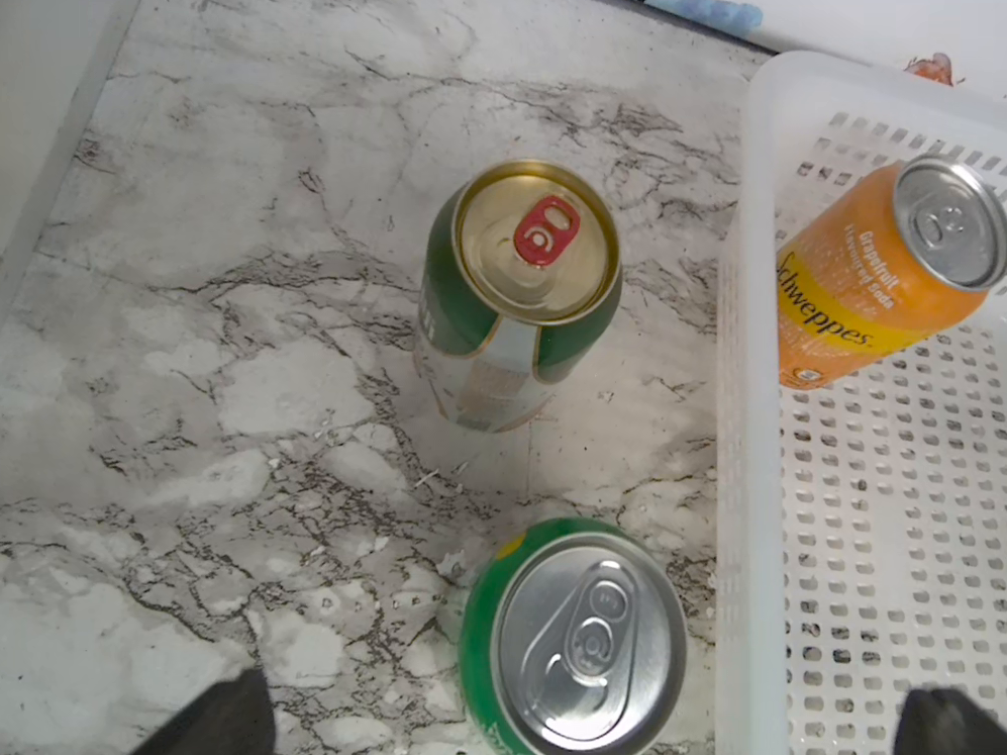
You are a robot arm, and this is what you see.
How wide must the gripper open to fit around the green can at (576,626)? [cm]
5.8 cm

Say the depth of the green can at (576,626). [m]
0.176 m

